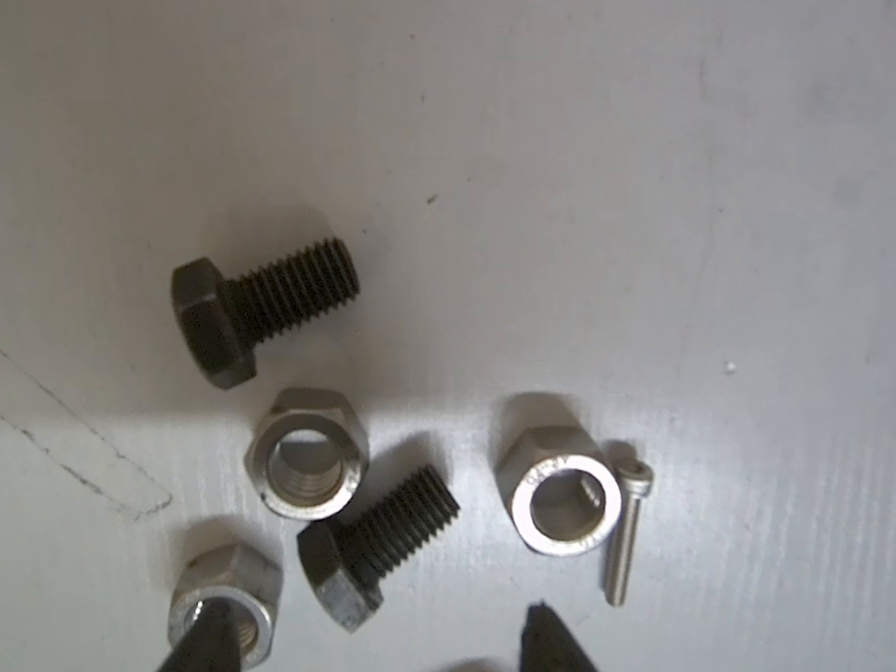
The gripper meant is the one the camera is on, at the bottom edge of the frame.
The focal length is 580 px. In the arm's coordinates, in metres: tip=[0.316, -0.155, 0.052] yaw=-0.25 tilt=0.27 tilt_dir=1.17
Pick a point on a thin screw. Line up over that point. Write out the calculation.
Thin screw: at (633, 473)
Going straight down, the gripper lands at: (373, 540)
Offset right in the image ≈ 0.061 m
Offset up in the image ≈ 0.006 m
Image right, in the arm's axes = (cos(yaw), sin(yaw)) = (cos(-0.25), sin(-0.25)) = (0.969, -0.247)
Image up, in the arm's axes = (-sin(yaw), cos(yaw)) = (0.247, 0.969)
Move = offset right × image right + offset up × image up = 0.061 × (0.969, -0.247) + 0.006 × (0.247, 0.969) = (0.061, -0.009) m
Goal = tip + move = (0.316, -0.155) + (0.061, -0.009) = (0.377, -0.164) m
Distance to move = √(0.061² + (-0.009)²) = 0.062 m
Already lined up (within 0.02 m)? 0.062 ≥ 0.02, so no
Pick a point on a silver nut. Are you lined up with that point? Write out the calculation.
Silver nut: at (232, 577)
Going straight down, the gripper lands at: (373, 540)
Offset right in the image ≈ -0.031 m
Offset up in the image ≈ -0.011 m
Image right, in the arm's axes = (cos(yaw), sin(yaw)) = (cos(-0.25), sin(-0.25)) = (0.969, -0.247)
Image up, in the arm's axes = (-sin(yaw), cos(yaw)) = (0.247, 0.969)
Move = offset right × image right + offset up × image up = -0.031 × (0.969, -0.247) + (-0.011) × (0.247, 0.969) = (-0.033, -0.003) m
Goal = tip + move = (0.316, -0.155) + (-0.033, -0.003) = (0.283, -0.158) m
Distance to move = √((-0.033)² + (-0.003)²) = 0.033 m
Lined up (within 0.02 m)? 0.033 ≥ 0.02, so no
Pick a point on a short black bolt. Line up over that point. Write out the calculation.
Short black bolt: at (232, 311)
Going straight down, the gripper lands at: (373, 540)
Offset right in the image ≈ -0.025 m
Offset up in the image ≈ 0.047 m
Image right, in the arm's axes = (cos(yaw), sin(yaw)) = (cos(-0.25), sin(-0.25)) = (0.969, -0.247)
Image up, in the arm's axes = (-sin(yaw), cos(yaw)) = (0.247, 0.969)
Move = offset right × image right + offset up × image up = -0.025 × (0.969, -0.247) + 0.047 × (0.247, 0.969) = (-0.013, 0.052) m
Goal = tip + move = (0.316, -0.155) + (-0.013, 0.052) = (0.303, -0.103) m
Distance to move = √((-0.013)² + 0.052²) = 0.054 m
Already lined up (within 0.02 m)? 0.054 ≥ 0.02, so no
